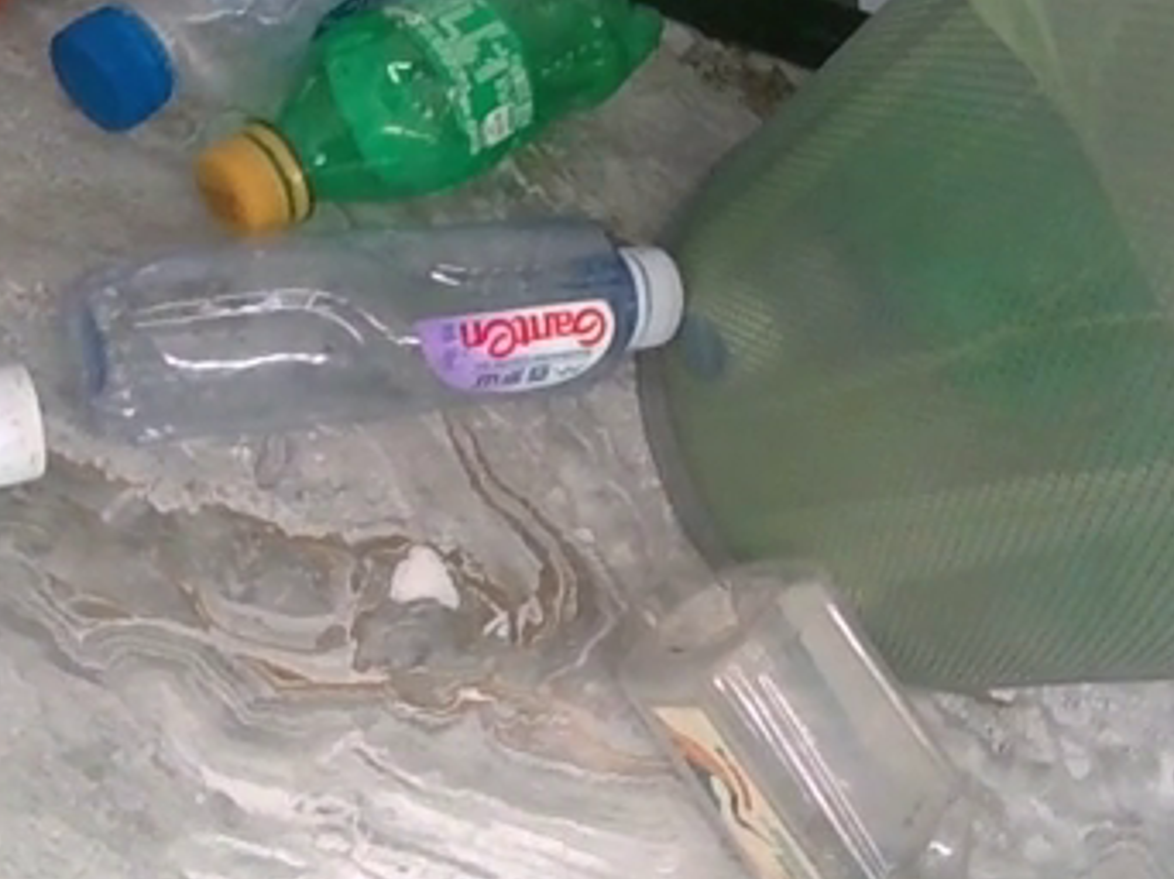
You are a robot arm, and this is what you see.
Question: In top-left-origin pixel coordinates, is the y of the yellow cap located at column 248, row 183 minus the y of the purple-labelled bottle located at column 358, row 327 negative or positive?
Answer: negative

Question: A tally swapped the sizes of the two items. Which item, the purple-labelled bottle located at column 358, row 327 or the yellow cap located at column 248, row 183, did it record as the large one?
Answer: the yellow cap

